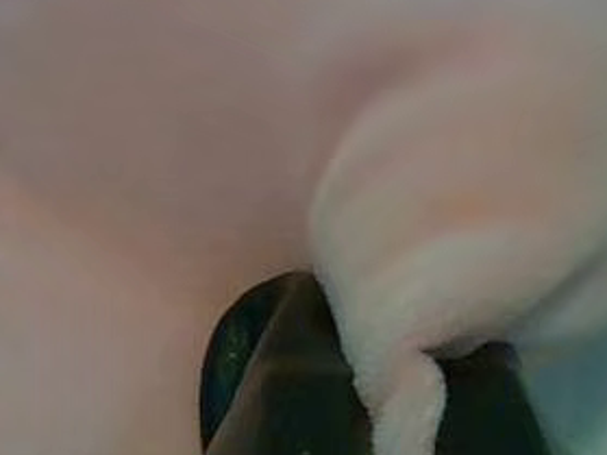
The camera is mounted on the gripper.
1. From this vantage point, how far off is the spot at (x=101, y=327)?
4.0 in
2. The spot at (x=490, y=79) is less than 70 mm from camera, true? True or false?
False
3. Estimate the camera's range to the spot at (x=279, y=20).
3.9 in
